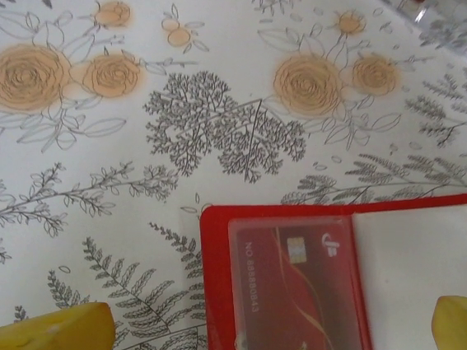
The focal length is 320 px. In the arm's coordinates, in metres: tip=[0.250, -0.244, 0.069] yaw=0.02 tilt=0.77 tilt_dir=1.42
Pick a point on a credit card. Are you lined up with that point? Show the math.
Credit card: pixel (299, 346)
Where the gripper would land if it went straight down: (258, 311)
Error right in the image ≈ 0.018 m
Error up in the image ≈ -0.013 m
Image right, in the arm's axes = (cos(yaw), sin(yaw)) = (cos(0.02), sin(0.02)) = (1.000, 0.020)
Image up, in the arm's axes = (-sin(yaw), cos(yaw)) = (-0.020, 1.000)
Move = error right * image right + error up * image up = 0.018 * (1.000, 0.020) + (-0.013) * (-0.020, 1.000) = (0.018, -0.013) m
Goal = tip + move = (0.250, -0.244) + (0.018, -0.013) = (0.268, -0.257) m
Length of the move = sqrt(0.018^2 + (-0.013)^2) = 0.022 m
Lined up (within 0.02 m)? 0.022 >= 0.02, so no
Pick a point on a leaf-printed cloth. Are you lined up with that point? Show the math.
Leaf-printed cloth: pixel (151, 113)
Where the gripper would land if it went straight down: (258, 311)
Error right in the image ≈ -0.053 m
Error up in the image ≈ 0.097 m
Image right, in the arm's axes = (cos(yaw), sin(yaw)) = (cos(0.02), sin(0.02)) = (1.000, 0.020)
Image up, in the arm's axes = (-sin(yaw), cos(yaw)) = (-0.020, 1.000)
Move = error right * image right + error up * image up = -0.053 * (1.000, 0.020) + 0.097 * (-0.020, 1.000) = (-0.055, 0.096) m
Goal = tip + move = (0.250, -0.244) + (-0.055, 0.096) = (0.195, -0.148) m
Length of the move = sqrt((-0.055)^2 + 0.096^2) = 0.111 m
Lined up (within 0.02 m)? 0.111 >= 0.02, so no
